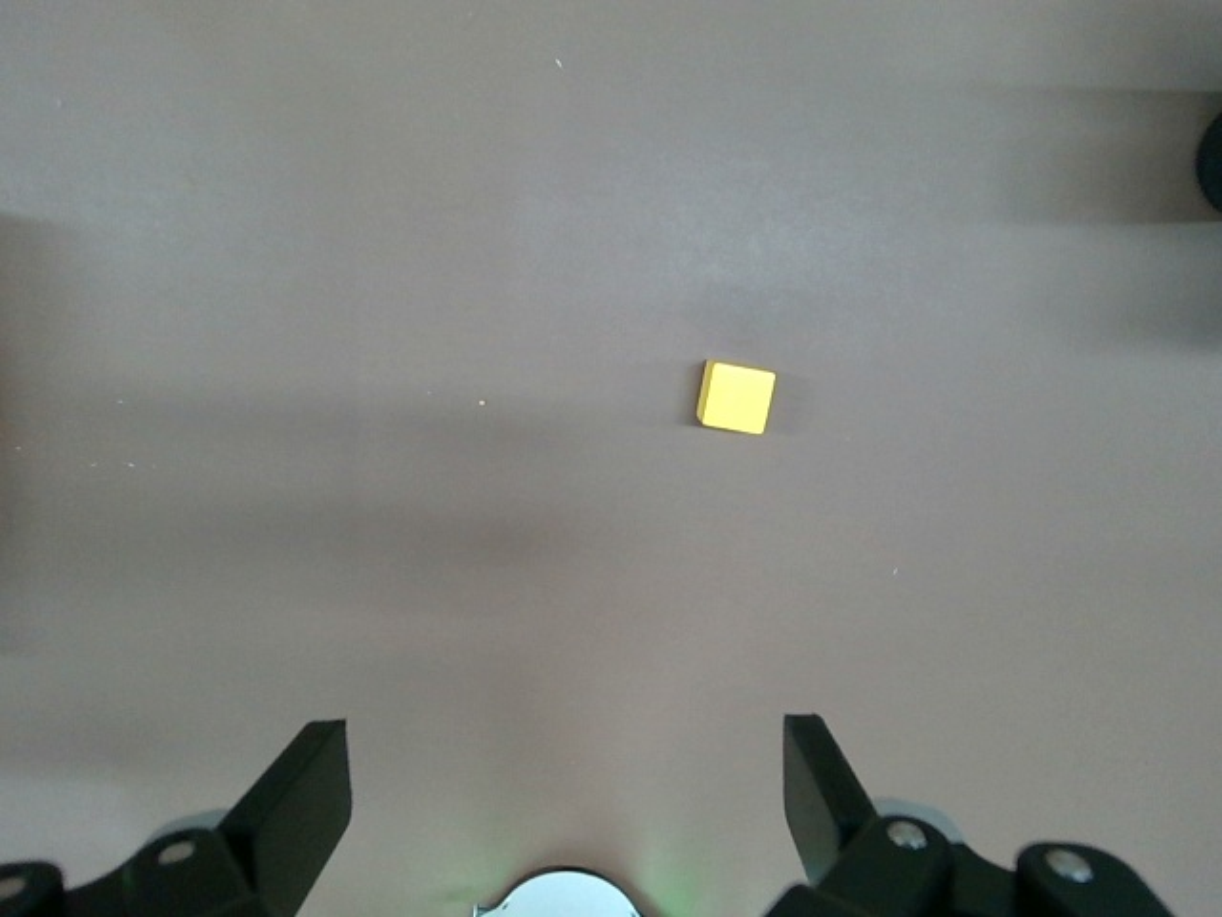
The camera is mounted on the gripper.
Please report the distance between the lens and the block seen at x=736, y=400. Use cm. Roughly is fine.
58 cm.
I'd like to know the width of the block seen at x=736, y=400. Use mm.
59 mm.
